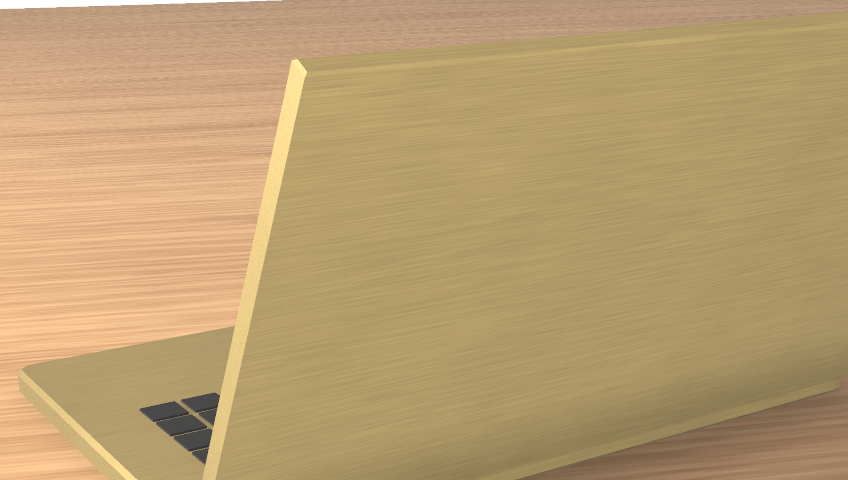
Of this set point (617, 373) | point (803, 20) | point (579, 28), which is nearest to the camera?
point (803, 20)

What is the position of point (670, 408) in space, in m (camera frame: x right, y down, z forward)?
(0.101, 0.069, 0.575)

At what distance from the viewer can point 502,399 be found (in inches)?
19.94

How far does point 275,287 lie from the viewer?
1.330 ft

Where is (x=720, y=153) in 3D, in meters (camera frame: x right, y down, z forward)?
(0.100, -0.029, 0.472)

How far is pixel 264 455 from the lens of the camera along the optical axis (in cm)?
45.7

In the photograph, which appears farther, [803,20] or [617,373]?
[617,373]

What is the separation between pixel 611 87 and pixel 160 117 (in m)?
1.08

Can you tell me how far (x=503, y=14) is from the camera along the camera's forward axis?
8.293 feet

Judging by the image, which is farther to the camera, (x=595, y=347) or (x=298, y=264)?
(x=595, y=347)

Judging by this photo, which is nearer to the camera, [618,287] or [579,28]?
[618,287]

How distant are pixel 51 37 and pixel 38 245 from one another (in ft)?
4.62

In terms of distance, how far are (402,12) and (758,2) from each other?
2.266 ft

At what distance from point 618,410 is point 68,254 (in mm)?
469

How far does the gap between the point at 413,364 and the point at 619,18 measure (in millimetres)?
2028

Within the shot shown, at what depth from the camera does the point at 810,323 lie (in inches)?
23.10

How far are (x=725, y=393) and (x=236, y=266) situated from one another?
374mm

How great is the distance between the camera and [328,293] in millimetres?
419

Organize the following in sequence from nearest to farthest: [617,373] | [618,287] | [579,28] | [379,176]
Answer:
[379,176], [618,287], [617,373], [579,28]

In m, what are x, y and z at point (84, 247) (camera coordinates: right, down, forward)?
(-0.224, 0.005, 0.922)

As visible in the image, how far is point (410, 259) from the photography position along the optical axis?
42.7cm

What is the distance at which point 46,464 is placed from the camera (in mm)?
573

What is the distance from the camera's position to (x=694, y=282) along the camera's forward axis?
519mm
